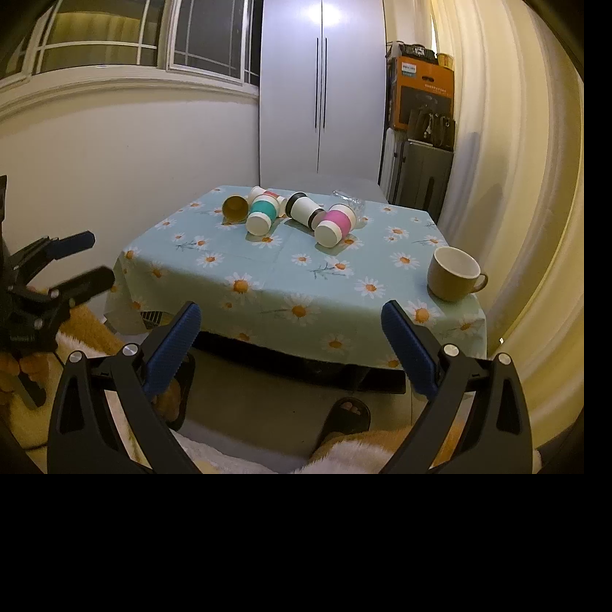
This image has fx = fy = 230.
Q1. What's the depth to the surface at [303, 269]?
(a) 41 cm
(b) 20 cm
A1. (a) 41 cm

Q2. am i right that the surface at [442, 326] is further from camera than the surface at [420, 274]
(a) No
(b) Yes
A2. (a) No

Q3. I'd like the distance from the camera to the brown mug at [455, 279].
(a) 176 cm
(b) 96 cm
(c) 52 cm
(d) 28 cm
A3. (d) 28 cm

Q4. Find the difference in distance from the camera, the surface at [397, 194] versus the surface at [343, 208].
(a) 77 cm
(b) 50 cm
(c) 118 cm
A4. (a) 77 cm

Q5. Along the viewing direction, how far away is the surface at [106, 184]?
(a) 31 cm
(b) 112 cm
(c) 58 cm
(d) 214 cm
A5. (c) 58 cm

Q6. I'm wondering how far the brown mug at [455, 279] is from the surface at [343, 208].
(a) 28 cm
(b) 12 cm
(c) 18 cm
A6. (a) 28 cm

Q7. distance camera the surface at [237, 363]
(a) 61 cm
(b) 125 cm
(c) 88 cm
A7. (a) 61 cm

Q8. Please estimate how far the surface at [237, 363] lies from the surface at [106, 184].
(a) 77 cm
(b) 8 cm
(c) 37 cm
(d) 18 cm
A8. (a) 77 cm

